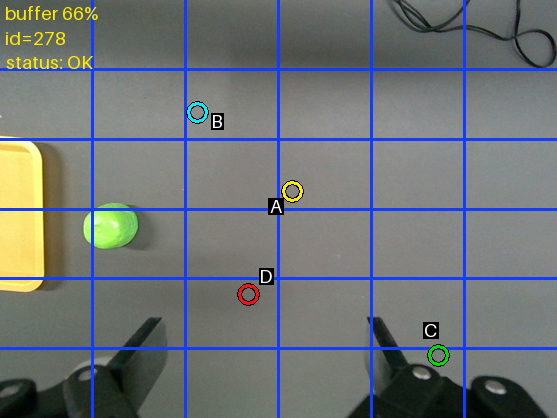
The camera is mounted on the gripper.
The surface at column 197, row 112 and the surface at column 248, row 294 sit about 12.8 inches from each other.
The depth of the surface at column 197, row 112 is 22.1 inches.
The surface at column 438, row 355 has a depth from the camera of 23.8 inches.
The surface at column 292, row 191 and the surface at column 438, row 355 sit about 15.7 inches from each other.
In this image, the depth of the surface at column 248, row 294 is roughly 23.6 inches.
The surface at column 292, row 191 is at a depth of 22.6 inches.
